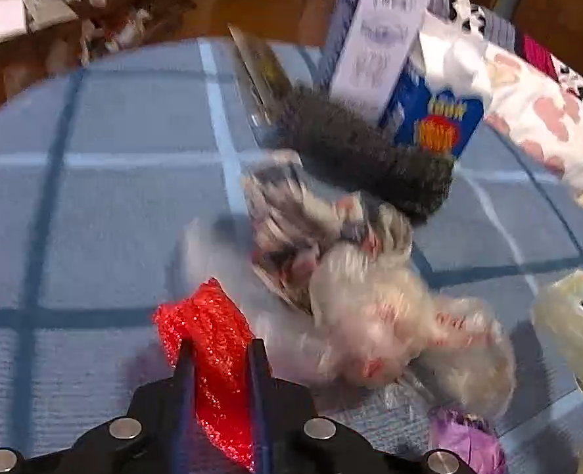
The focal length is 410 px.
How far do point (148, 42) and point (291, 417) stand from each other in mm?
1868

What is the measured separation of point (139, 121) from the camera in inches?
9.77

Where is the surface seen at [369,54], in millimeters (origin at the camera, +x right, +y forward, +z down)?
(62, 276, -133)

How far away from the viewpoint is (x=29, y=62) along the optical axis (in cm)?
87.8

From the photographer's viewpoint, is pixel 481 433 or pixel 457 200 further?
pixel 457 200

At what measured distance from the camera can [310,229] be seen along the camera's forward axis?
0.190 metres

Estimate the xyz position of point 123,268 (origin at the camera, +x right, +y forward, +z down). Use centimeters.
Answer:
(-7.6, 17.4, 1.4)

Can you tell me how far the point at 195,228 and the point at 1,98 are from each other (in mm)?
998

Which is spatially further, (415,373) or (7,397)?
(415,373)

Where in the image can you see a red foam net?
(214, 366)

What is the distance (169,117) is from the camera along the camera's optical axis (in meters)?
0.261

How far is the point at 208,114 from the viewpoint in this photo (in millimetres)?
278

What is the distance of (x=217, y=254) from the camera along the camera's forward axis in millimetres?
199

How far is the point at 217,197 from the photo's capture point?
0.225m

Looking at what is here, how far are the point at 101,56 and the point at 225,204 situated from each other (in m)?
1.392

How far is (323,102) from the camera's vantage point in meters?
0.257

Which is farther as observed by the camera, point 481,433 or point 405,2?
point 405,2

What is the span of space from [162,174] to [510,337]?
23.2cm
